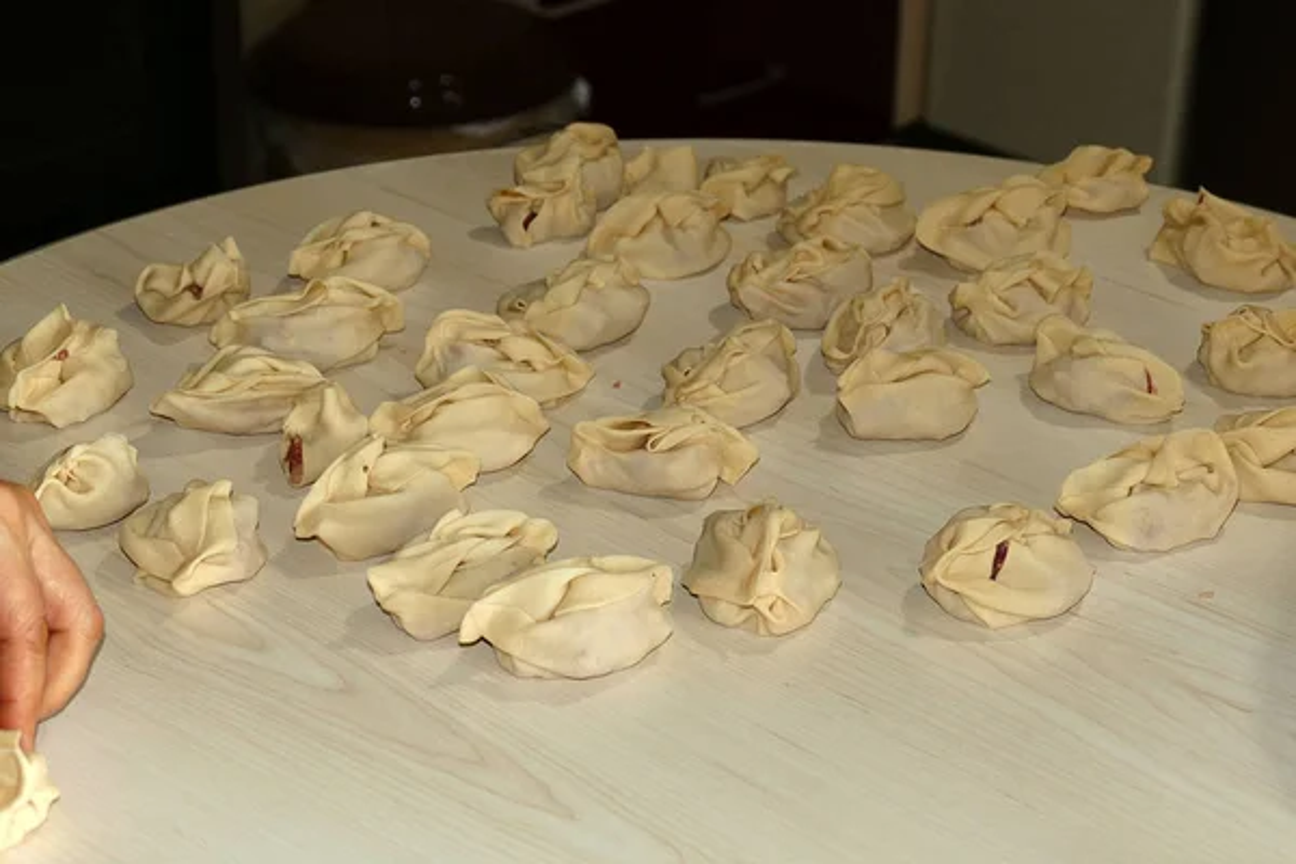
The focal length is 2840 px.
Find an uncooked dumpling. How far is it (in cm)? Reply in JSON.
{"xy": [575, 616], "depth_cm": 121.4}
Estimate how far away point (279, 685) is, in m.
1.208
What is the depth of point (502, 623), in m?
1.213
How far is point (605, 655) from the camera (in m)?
1.211
